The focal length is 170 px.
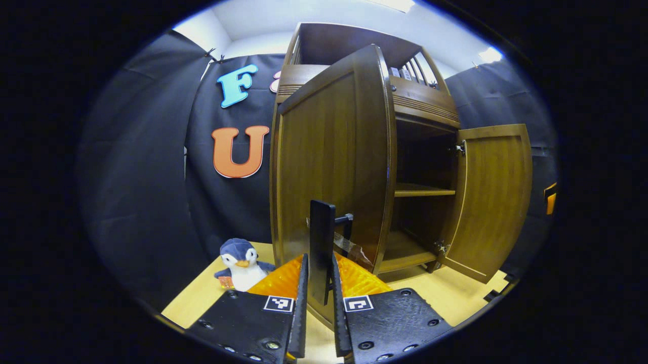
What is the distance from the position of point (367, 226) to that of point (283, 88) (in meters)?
0.352

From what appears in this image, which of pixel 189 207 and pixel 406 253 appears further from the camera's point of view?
pixel 189 207

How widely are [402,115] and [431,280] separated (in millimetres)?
594

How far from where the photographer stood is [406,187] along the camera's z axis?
451 millimetres

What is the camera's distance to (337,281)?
0.086m

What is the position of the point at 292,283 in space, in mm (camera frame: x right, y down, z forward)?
(-19, 72, 84)

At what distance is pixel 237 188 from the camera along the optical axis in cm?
73.0

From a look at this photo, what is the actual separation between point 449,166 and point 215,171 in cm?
98.9

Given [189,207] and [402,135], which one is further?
[189,207]

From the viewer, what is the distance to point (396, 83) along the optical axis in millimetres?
318

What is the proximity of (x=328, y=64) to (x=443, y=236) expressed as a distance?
3.272 ft

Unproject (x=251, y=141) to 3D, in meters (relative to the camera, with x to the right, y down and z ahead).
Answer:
(-0.347, -0.237, 0.724)

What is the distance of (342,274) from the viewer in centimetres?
9.5

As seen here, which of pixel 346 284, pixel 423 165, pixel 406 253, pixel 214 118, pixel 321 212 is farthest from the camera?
pixel 214 118

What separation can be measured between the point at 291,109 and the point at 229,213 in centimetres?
71.0

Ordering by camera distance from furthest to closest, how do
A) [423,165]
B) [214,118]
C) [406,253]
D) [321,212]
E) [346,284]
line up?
[214,118] > [423,165] > [406,253] > [321,212] > [346,284]

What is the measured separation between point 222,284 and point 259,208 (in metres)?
0.501

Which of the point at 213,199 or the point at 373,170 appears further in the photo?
the point at 213,199

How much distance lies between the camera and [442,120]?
331mm

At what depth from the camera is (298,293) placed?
7.1 centimetres

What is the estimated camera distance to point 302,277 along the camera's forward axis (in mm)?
94

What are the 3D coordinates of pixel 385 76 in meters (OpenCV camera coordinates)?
(0.057, -0.111, 0.107)

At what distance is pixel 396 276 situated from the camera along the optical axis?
0.444m
